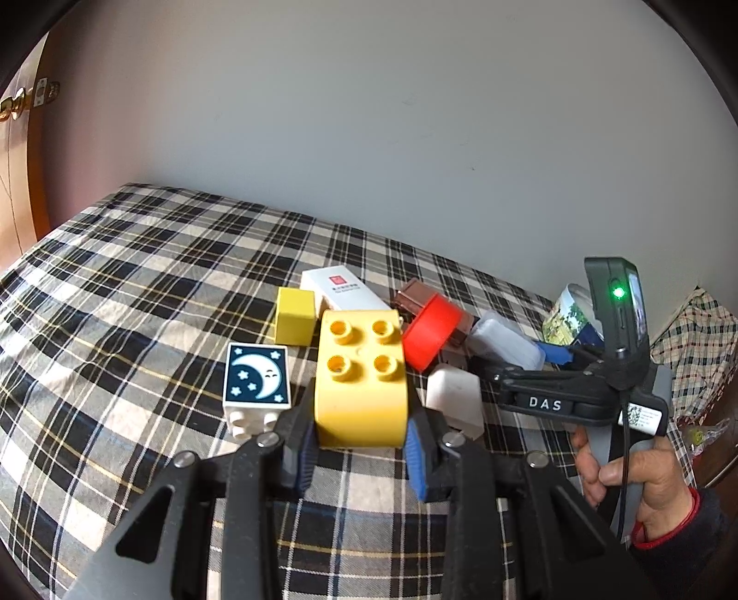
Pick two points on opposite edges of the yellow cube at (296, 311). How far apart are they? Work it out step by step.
Actual size ≈ 3.7 cm
Opposite edges: (292, 344), (299, 289)
Apparent size = √((299 - 292)² + (344 - 289)²) = 55 px
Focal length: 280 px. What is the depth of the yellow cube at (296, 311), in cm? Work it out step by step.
Distance = focal length × actual size / apparent size = 280 × 3.7 / 55 = 18.8 cm
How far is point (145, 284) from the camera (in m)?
0.180
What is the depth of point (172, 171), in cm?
32.2
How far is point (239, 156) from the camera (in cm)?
32.2
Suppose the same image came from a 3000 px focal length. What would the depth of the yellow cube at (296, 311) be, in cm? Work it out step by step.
Distance = focal length × actual size / apparent size = 3000 × 3.7 / 55 = 201.8 cm
